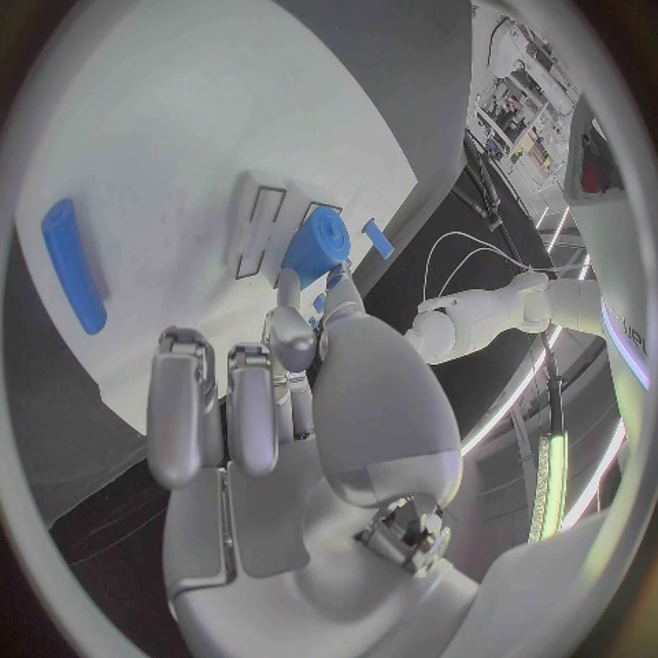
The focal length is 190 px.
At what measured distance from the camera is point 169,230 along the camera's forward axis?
0.067m

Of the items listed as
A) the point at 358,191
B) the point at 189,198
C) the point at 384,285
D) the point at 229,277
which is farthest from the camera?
the point at 384,285

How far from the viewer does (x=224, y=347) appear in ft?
0.623

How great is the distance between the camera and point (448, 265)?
23.27 inches

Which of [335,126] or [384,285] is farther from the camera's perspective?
[384,285]

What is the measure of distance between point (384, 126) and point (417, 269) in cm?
64.3

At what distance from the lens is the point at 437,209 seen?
55.0 centimetres

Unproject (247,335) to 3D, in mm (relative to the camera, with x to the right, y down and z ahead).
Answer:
(-91, 7, 214)

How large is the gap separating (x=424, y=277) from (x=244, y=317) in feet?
2.262

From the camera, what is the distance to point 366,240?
27.1cm

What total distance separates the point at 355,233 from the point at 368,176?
2.99 inches

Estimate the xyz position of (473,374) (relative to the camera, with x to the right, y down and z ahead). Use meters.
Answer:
(0.803, 0.200, 0.775)

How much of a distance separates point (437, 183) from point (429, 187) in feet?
0.168

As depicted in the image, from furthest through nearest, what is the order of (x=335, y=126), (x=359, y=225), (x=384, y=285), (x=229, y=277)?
(x=384, y=285), (x=359, y=225), (x=229, y=277), (x=335, y=126)

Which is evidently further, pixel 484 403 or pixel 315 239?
pixel 484 403

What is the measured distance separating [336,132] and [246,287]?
4.64 inches

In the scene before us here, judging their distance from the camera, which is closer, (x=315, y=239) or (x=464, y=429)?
(x=315, y=239)

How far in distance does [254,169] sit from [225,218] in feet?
0.090

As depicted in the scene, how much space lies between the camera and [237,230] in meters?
0.096

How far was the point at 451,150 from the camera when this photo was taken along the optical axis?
0.788 feet

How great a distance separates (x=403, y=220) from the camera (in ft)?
1.145

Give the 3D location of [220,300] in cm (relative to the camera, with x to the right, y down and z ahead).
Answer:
(-8.2, -1.7, 13.5)

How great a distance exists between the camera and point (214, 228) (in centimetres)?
8.8
